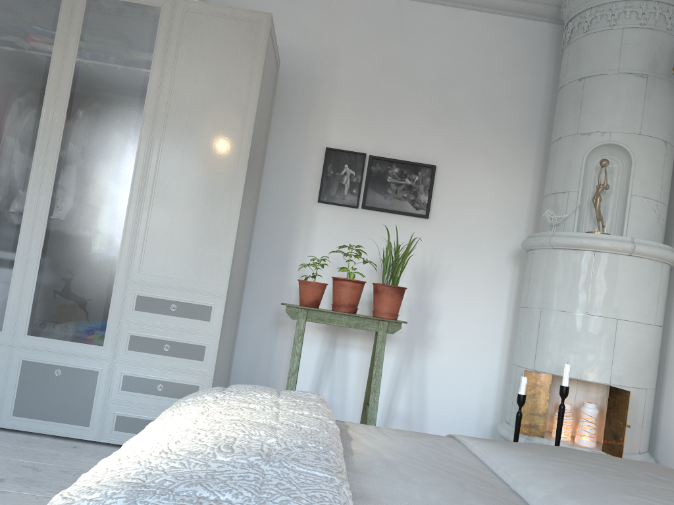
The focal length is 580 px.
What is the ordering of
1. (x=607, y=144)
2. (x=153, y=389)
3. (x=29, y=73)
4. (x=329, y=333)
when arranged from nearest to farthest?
(x=153, y=389)
(x=607, y=144)
(x=329, y=333)
(x=29, y=73)

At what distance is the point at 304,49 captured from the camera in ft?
11.9

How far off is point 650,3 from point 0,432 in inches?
149

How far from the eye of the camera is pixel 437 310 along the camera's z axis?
11.7 ft

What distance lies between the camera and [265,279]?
354cm

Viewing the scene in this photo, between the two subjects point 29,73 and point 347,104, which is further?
point 29,73

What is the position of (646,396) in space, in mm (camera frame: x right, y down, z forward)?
(1505, 648, 2842)

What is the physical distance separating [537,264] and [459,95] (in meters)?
1.22

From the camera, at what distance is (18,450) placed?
2491 millimetres

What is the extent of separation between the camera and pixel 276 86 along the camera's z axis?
11.8 feet

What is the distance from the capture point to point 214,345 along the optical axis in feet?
9.09

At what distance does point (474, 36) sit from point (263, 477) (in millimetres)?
3474

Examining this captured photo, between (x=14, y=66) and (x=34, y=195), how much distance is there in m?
3.75

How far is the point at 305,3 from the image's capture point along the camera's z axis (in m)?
3.63

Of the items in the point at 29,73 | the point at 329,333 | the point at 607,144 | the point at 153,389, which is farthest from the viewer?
the point at 29,73

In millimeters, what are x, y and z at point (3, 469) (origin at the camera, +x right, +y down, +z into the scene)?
(-1289, 800, 2257)

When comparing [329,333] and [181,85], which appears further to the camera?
[329,333]

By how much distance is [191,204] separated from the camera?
2.80 metres

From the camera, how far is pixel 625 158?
296 centimetres

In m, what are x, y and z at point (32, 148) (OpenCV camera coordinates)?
(-2.95, -1.11, 5.65)

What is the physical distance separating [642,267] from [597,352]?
1.54ft

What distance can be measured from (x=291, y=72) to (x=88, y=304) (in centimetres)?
286

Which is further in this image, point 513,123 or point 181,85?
point 513,123
